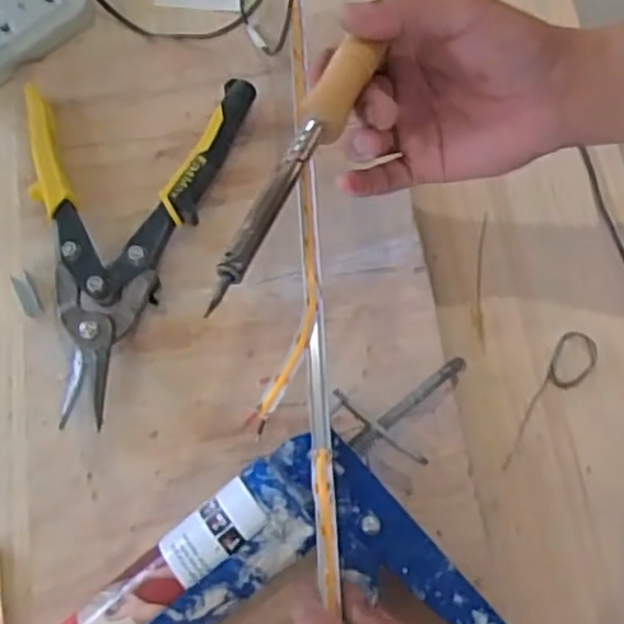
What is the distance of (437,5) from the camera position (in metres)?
0.340

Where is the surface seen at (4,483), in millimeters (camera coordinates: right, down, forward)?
(-183, 102, 436)

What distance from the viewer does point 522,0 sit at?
1.885 feet

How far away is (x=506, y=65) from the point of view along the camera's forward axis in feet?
1.160

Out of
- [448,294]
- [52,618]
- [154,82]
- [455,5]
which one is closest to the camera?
[455,5]

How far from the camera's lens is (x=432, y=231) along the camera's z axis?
0.479 meters

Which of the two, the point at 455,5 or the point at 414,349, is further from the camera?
the point at 414,349

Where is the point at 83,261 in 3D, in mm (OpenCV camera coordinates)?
(-139, -31, 447)

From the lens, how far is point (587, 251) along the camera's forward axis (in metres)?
0.473

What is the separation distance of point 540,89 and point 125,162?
27.0 centimetres

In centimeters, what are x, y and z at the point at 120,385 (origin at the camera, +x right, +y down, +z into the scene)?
(-11.6, 4.4, 44.3)

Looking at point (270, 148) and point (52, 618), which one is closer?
point (52, 618)

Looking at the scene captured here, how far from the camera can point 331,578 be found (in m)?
0.360

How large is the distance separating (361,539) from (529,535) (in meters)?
0.101

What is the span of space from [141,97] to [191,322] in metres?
0.169

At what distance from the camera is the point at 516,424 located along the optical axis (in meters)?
0.435

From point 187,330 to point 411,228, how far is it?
0.509 ft

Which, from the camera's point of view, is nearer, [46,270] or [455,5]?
[455,5]

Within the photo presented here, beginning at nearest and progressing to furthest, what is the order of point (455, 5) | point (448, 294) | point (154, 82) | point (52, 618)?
1. point (455, 5)
2. point (52, 618)
3. point (448, 294)
4. point (154, 82)

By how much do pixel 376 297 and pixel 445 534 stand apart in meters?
0.144

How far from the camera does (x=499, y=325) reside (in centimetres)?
45.9

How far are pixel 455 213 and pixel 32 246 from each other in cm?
27.6

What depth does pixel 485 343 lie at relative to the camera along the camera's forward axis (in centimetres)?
45.4
